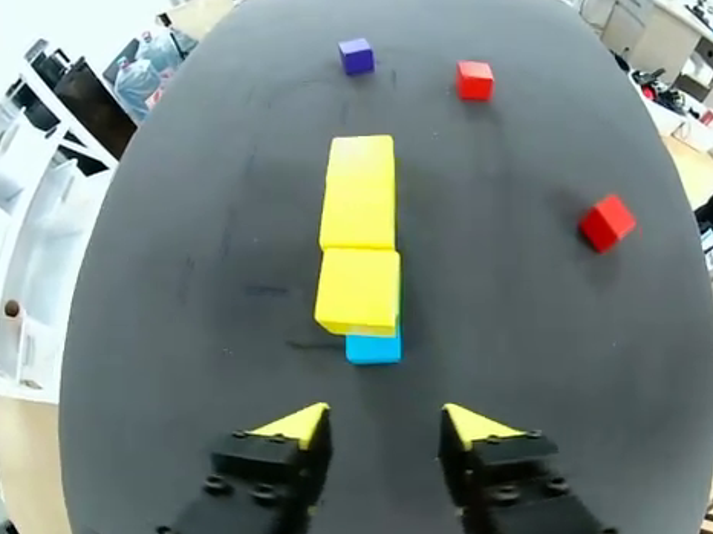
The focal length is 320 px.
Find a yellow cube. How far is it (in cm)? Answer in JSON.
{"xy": [358, 296], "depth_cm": 12.5}
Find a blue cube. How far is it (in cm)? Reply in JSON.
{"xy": [364, 349], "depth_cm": 17.8}
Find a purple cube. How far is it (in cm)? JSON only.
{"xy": [355, 51], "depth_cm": 26.5}
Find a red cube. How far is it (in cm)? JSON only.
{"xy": [606, 225], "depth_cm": 19.6}
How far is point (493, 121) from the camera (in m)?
0.263
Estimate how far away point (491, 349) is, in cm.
20.2
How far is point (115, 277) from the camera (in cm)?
23.7
